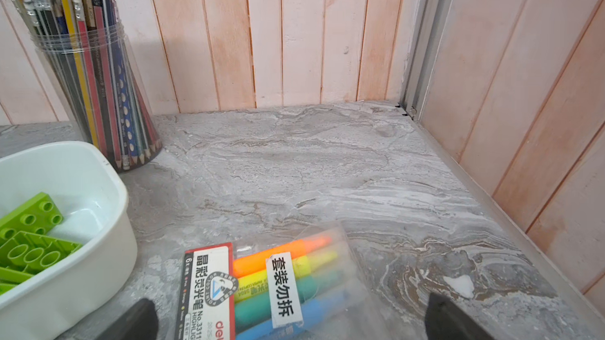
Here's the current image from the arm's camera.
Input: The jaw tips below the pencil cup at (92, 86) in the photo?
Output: Yep
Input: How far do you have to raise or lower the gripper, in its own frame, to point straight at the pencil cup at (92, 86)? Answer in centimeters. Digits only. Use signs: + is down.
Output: -2.2
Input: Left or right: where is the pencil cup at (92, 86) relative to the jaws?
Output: left
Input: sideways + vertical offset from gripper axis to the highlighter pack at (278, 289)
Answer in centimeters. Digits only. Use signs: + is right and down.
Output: [-0.5, 8.2]
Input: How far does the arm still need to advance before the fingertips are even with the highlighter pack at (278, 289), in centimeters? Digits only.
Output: 7.5
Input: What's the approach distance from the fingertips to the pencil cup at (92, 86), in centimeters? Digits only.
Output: 22.1
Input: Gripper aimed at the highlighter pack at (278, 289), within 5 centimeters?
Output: Nope
